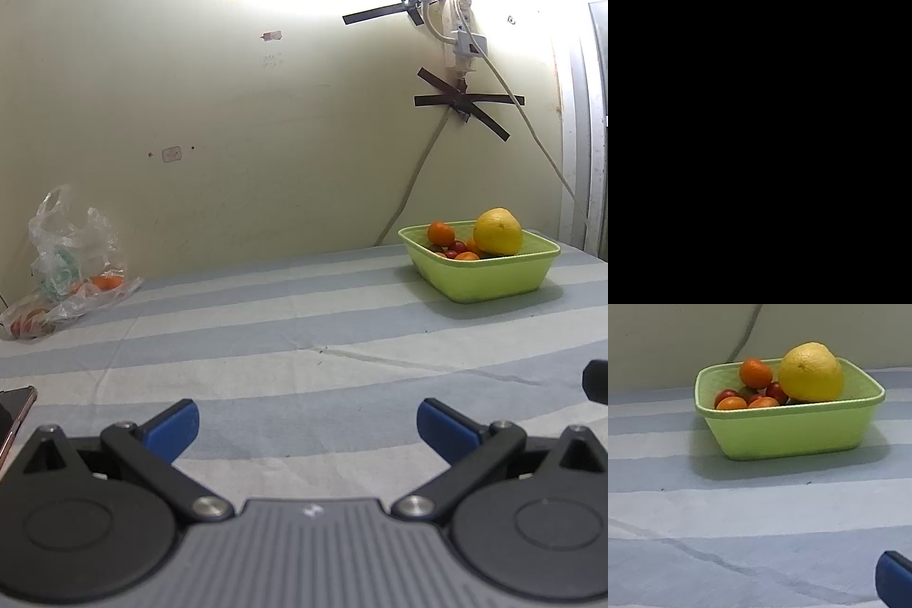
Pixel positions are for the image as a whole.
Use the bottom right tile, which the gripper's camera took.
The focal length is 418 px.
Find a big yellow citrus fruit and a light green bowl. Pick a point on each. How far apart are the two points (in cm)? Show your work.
Big yellow citrus fruit: pixel (812, 372), depth ≈ 37.4 cm
Light green bowl: pixel (793, 428), depth ≈ 35.2 cm
Difference in the image plane ≈ 5.8 cm
Depth difference = 37.4 - 35.2 = 2.2 cm
Distance = √(difference in the image plane² + depth difference²) = √(5.8² + 2.2²) = 6.2 cm
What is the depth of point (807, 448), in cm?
36.9
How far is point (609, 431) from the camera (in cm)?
47.2
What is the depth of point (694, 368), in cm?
62.4
